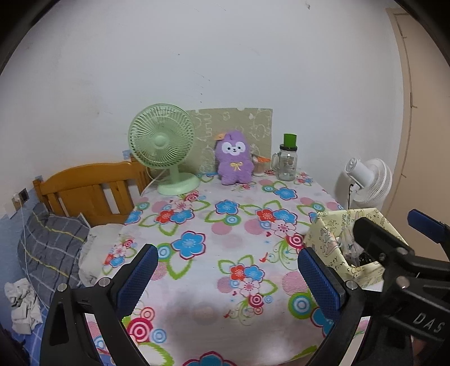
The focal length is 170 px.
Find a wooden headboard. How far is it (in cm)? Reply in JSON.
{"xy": [78, 187], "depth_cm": 68.8}
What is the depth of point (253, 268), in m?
0.33
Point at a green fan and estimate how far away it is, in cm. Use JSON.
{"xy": [161, 136], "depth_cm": 46.1}
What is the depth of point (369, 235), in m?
0.08
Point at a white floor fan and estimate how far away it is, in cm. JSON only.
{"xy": [372, 177], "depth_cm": 64.7}
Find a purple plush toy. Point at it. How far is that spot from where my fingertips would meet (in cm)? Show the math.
Where the fingertips would meet: pixel (226, 241), depth ≈ 13.1 cm
Purple plush toy: pixel (236, 167), depth ≈ 64.0 cm
Ahead = object depth − fingertip depth = 64.0 − 13.1 = 50.9 cm
Right of the fingertips ≈ 3.7 cm
Down from the fingertips ≈ -14.5 cm
Straight-line distance = √(ahead² + right² + down²) = √(50.9² + 3.7² + (-14.5)²) = 53.1 cm
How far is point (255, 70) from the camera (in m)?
0.57
